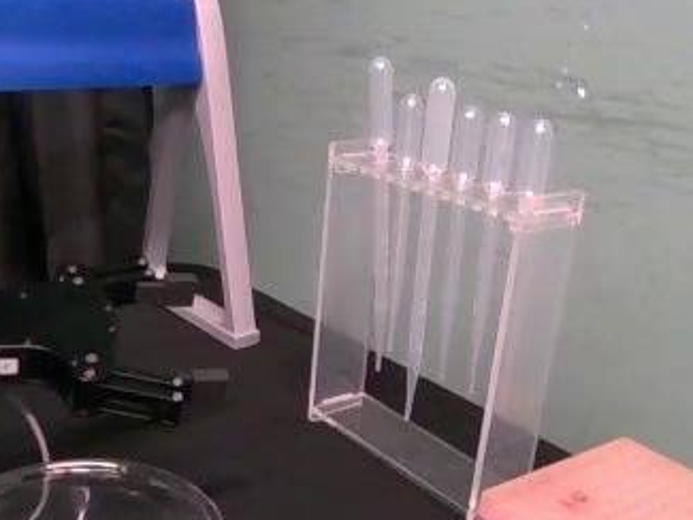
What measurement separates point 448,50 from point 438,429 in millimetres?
520

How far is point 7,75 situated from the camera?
551 mm

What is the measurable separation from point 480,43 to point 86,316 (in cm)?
63.7

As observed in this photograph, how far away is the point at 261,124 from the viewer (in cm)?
126.4

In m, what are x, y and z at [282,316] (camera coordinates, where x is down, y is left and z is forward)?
(0.052, 0.059, 0.756)

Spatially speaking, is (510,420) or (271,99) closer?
(510,420)

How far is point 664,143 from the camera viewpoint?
0.778 meters

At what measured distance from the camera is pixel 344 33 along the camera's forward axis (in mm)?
1092

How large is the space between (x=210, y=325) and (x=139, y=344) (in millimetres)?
62

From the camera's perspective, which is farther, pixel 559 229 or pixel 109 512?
pixel 559 229

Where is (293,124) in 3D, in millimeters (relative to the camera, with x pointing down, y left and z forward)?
(-188, 78, 1203)

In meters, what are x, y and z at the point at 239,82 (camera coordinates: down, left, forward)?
(-0.266, 0.164, 1.289)

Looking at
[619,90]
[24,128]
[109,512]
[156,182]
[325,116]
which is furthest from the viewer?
[325,116]

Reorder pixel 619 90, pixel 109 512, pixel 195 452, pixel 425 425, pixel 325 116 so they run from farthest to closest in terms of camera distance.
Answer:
pixel 325 116 → pixel 619 90 → pixel 425 425 → pixel 195 452 → pixel 109 512

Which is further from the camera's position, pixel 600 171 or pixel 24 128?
pixel 24 128

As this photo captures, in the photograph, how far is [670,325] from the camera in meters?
0.792

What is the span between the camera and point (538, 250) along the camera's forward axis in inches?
16.94

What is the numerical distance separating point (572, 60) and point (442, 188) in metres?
0.440

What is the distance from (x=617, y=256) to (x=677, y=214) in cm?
7.3

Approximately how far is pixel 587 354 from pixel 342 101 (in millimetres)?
462

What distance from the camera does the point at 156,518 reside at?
10.98 inches

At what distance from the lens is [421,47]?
3.260 ft

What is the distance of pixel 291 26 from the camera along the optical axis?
3.858ft
